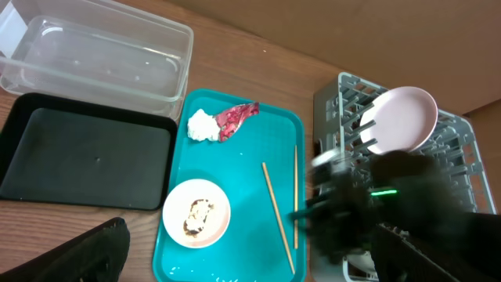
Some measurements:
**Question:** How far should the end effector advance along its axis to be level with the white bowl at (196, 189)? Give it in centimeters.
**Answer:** Roughly 32.6 centimeters

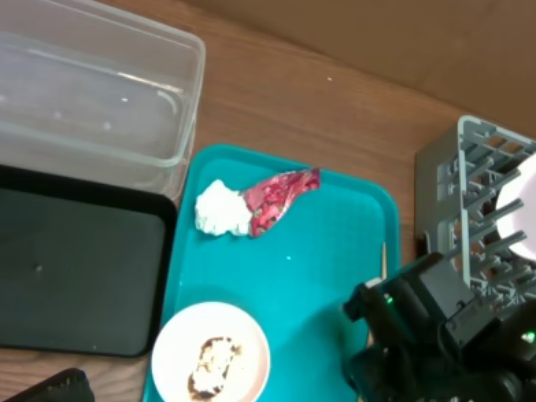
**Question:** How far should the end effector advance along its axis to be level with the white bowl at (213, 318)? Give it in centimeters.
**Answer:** Roughly 32.8 centimeters

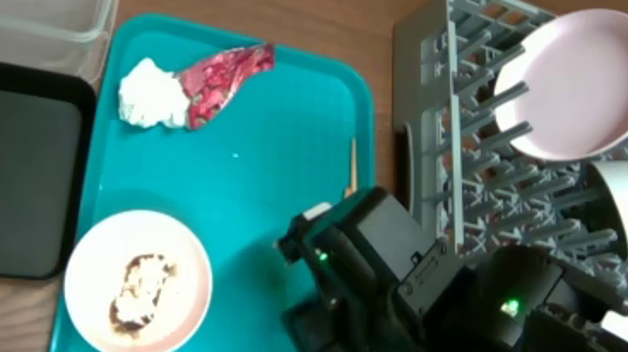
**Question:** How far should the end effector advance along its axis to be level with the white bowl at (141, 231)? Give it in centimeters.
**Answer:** Roughly 32.8 centimeters

